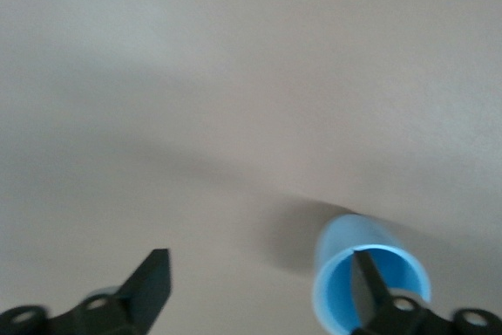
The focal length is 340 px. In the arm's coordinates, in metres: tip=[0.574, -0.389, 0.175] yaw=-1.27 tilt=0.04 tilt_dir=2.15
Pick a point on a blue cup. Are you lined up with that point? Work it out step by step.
Blue cup: pixel (349, 233)
Spot straight below the gripper: (277, 192)
Gap right in the image ≈ 0.060 m
Gap up in the image ≈ -0.019 m
Image right, in the arm's axes = (cos(yaw), sin(yaw)) = (cos(-1.27), sin(-1.27)) = (0.296, -0.955)
Image up, in the arm's axes = (-sin(yaw), cos(yaw)) = (0.955, 0.296)
Move = gap right × image right + gap up × image up = 0.060 × (0.296, -0.955) + (-0.019) × (0.955, 0.296) = (0.000, -0.063) m
Target = tip + move = (0.574, -0.389) + (0.000, -0.063) = (0.574, -0.452) m
Distance to move = √(0.000² + (-0.063)²) = 0.063 m
Lined up (within 0.02 m)? 0.063 ≥ 0.02, so no
